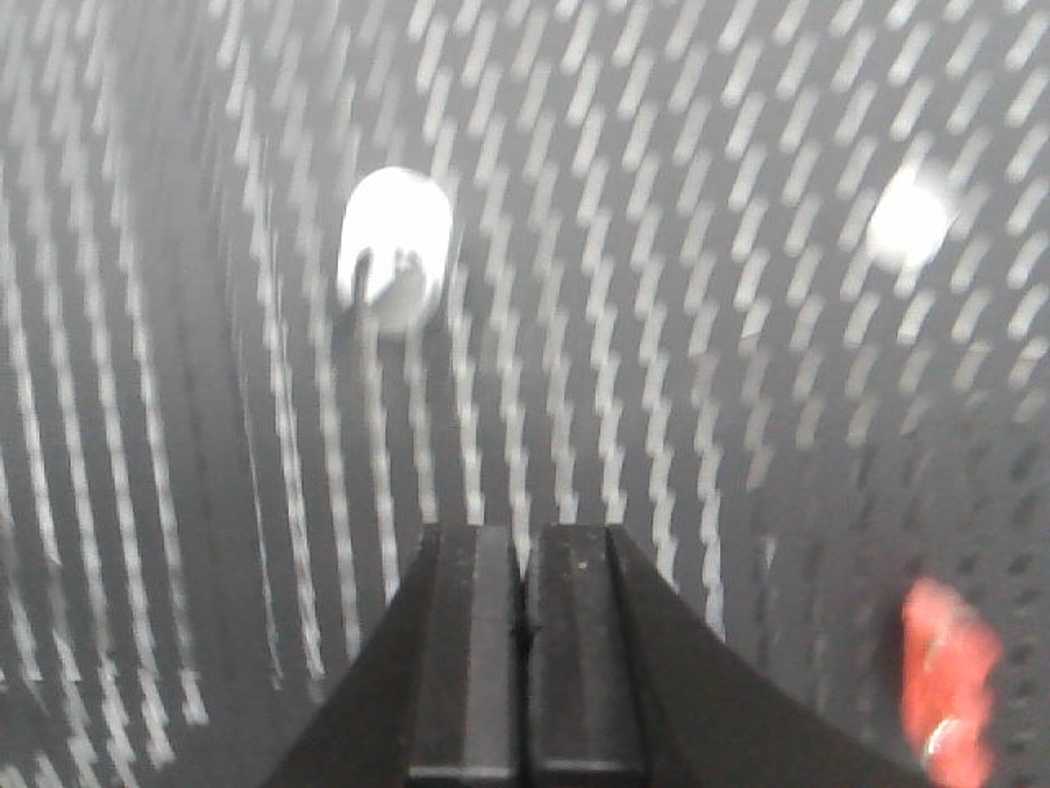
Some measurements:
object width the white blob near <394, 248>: 4 cm
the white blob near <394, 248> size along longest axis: 6 cm
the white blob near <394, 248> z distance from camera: 28 cm
